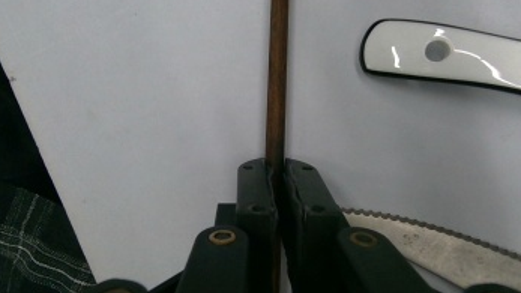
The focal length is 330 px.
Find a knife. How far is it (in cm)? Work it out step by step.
Location: (460, 257)
Edges: (445, 280), (461, 235)
Size in pixels = sqrt((461 - 445)^2 + (280 - 235)^2) = 48 px
True size ≈ 1.6 cm
Distance from the camera = focal length * true size / size in pixels = 330 * 1.6 / 48 = 11.0 cm
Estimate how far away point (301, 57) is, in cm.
10.6
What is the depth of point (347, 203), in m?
0.108
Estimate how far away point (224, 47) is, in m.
0.108
